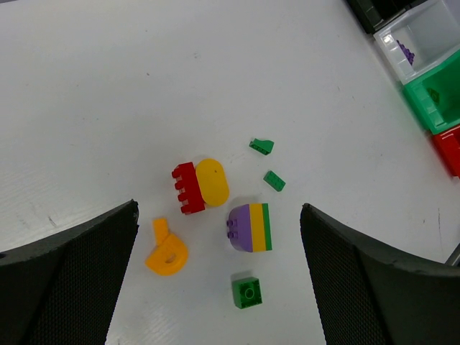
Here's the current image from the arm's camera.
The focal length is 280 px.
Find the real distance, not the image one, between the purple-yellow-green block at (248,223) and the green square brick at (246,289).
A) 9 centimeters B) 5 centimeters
A

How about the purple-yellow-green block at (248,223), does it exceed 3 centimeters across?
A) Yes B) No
A

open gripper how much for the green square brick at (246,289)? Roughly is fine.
4 centimeters

